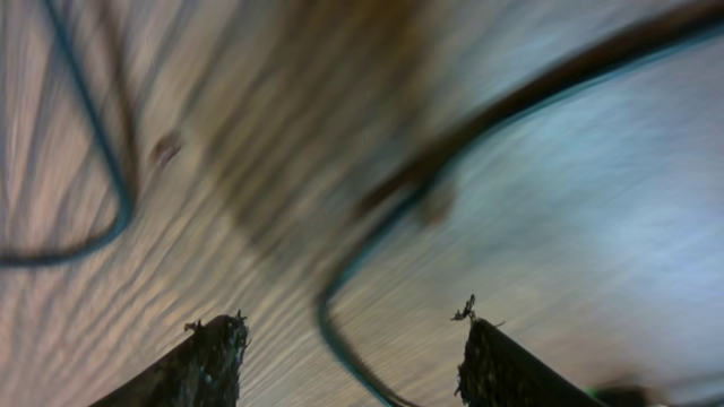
**Question:** Need depth of the point at (97, 323) from the camera. In centimeters, please. Use a full sentence.
**Answer:** The image puts the point at (97, 323) at a depth of 15.0 centimetres.

**Question:** Which one is less deep in the scene, the point at (41, 326) or the point at (371, 115)? Use a full sentence.
**Answer:** Out of the point at (41, 326) and the point at (371, 115), closest to the camera is the point at (371, 115).

**Question:** Distance between the point at (371, 115) and the point at (41, 326) please
In centimeters, please. Use a full sentence.
**Answer:** The distance of the point at (371, 115) from the point at (41, 326) is about 16.9 centimetres.

**Question:** depth from camera for the point at (586, 118)
In centimeters, please. Use a full sentence.
**Answer:** The point at (586, 118) sits 8.1 centimetres from the camera.

